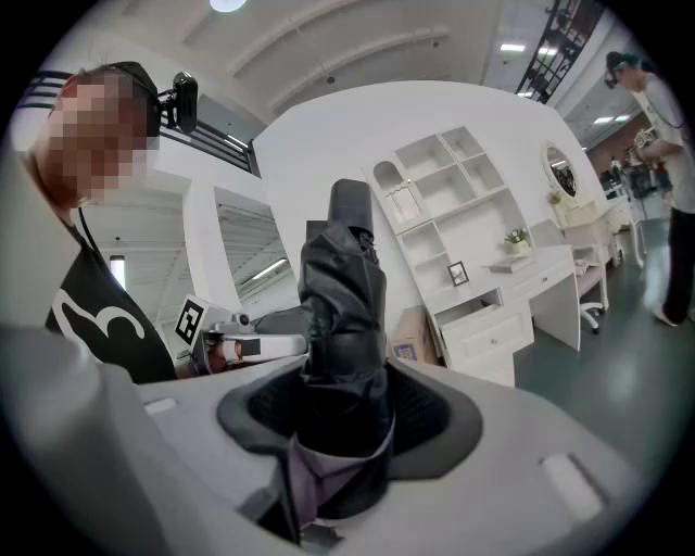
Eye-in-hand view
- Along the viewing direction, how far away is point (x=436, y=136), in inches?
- 39.6 inches.
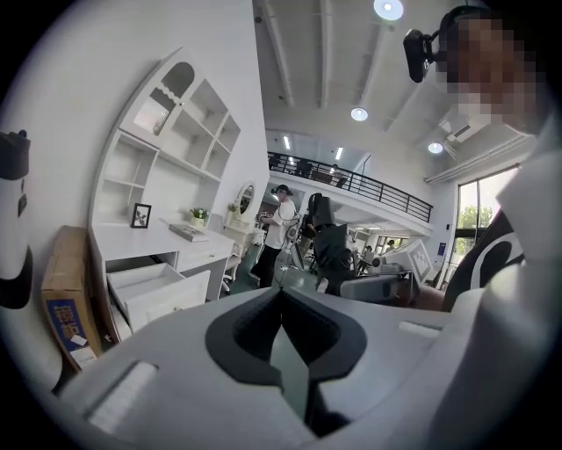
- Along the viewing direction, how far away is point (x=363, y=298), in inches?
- 5.5 inches.
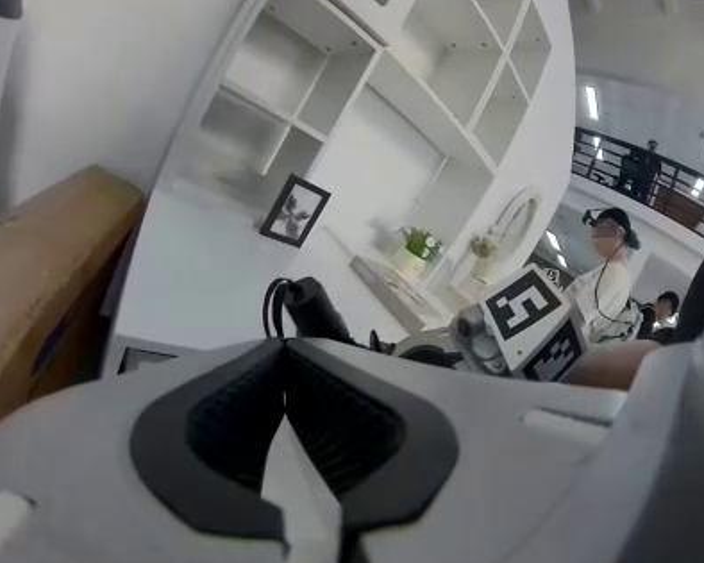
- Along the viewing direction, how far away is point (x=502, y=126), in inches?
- 36.7 inches.
